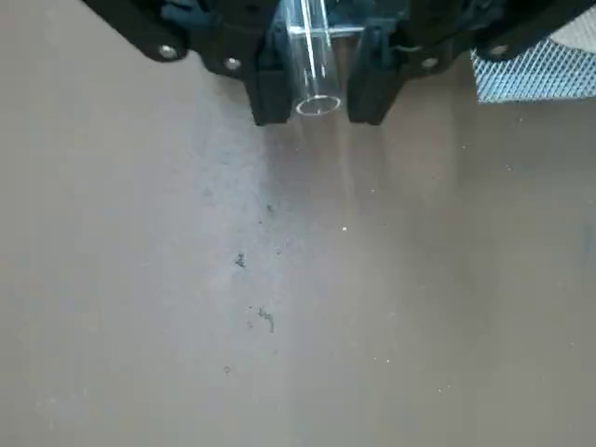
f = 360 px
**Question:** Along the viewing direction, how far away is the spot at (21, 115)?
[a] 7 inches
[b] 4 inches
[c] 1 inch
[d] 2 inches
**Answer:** a

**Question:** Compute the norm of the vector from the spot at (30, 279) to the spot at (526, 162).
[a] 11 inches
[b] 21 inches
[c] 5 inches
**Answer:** a

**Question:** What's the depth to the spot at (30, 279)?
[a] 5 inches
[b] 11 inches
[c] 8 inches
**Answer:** c

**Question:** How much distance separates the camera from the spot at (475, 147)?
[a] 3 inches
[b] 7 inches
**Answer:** b

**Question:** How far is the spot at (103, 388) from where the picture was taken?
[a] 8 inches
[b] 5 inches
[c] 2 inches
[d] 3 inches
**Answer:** a

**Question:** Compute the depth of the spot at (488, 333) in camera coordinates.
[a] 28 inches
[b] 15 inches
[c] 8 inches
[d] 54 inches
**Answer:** c

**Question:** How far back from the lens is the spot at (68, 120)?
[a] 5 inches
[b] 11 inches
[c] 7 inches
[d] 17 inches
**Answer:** c

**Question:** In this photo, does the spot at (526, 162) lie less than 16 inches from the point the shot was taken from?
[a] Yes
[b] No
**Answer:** a

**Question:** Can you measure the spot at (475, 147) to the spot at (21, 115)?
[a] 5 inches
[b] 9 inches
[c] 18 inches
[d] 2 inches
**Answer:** b

